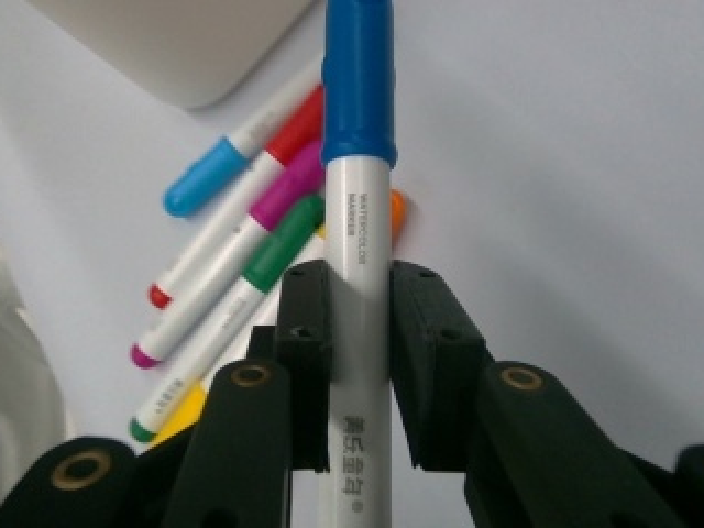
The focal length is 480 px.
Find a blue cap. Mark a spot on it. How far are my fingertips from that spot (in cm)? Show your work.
Where the fingertips would meet: at (347, 291), depth: about 11.2 cm
Blue cap: at (359, 36), depth: about 9.5 cm
Ahead = object depth - fingertip depth = 9.5 - 11.2 = -1.7 cm
Right of the fingertips: about 0.1 cm
Down from the fingertips: about -5.2 cm
Total distance = sqrt(ahead^2 + right^2 + down^2) = sqrt((-1.7)^2 + 0.1^2 + (-5.2)^2) = 5.5 cm
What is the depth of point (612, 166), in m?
0.174
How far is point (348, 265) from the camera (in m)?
0.093
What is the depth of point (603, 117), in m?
0.179
